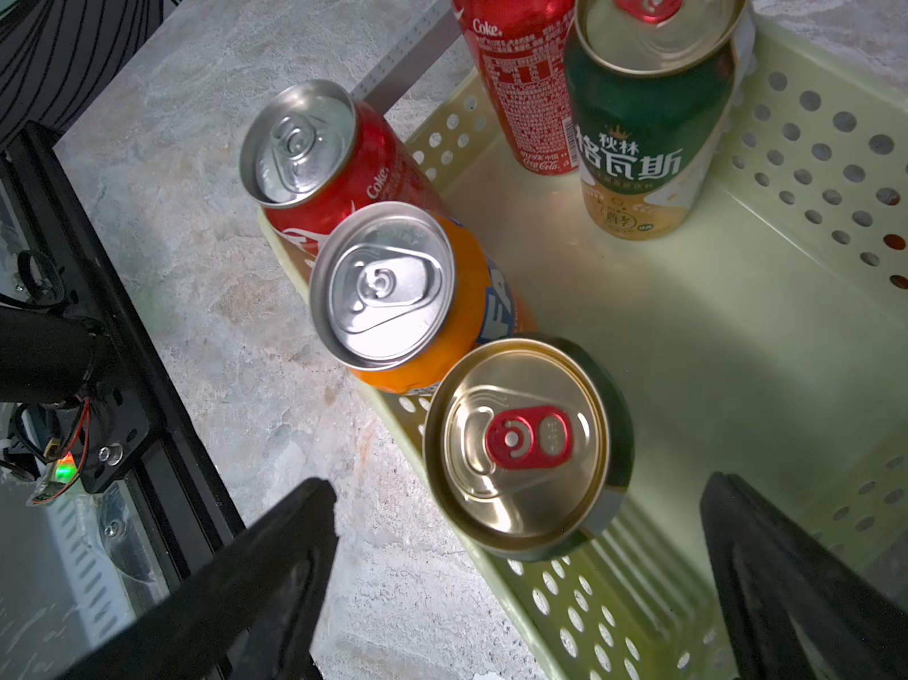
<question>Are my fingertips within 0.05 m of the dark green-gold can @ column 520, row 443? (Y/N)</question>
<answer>Y</answer>
